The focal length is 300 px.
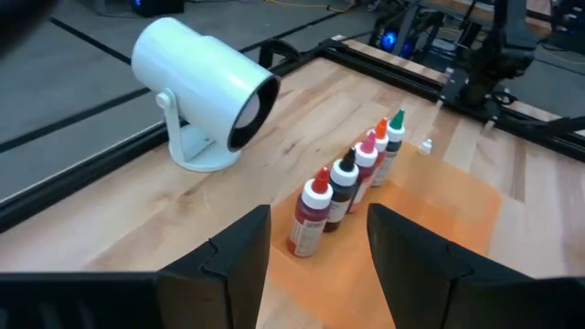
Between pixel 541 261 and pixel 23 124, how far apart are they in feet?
7.391

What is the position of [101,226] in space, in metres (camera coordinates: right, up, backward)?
(-0.216, -0.066, -0.327)

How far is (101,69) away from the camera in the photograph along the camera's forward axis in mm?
2152

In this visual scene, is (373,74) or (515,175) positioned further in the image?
(373,74)

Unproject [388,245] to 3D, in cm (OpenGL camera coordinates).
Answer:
(2.7, -2.2, -8.5)

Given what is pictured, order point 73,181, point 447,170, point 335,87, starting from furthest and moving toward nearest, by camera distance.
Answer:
point 335,87
point 447,170
point 73,181

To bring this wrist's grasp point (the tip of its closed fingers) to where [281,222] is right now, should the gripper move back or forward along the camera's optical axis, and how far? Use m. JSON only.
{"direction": "forward", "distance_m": 0.202}

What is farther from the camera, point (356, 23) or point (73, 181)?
point (356, 23)

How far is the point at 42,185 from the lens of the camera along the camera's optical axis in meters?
0.335

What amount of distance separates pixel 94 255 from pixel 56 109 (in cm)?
197.1

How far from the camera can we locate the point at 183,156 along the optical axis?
0.395 meters

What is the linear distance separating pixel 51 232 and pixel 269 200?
24.1 cm

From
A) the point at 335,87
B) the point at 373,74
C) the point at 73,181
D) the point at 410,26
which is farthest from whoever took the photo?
the point at 410,26

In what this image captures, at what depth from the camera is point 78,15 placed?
2757mm

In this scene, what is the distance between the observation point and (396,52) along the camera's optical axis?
1.947m

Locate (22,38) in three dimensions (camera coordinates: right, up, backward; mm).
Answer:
(-2119, 1000, -2286)

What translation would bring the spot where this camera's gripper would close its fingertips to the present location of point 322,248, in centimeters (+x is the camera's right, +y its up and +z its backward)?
(2.3, -7.6, -23.9)

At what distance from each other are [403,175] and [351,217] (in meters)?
0.113

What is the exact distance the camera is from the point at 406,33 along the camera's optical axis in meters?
1.833

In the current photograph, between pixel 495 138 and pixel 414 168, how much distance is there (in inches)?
11.48

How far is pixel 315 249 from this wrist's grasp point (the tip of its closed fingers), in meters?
0.236

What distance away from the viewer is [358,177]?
1.112ft

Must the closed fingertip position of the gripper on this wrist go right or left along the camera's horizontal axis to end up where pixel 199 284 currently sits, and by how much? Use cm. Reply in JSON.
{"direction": "left", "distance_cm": 2.6}

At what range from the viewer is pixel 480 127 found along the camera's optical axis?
60.8 cm

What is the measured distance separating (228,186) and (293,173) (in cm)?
9.6

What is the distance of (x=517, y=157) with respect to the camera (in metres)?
0.548

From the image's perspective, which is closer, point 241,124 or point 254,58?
point 241,124
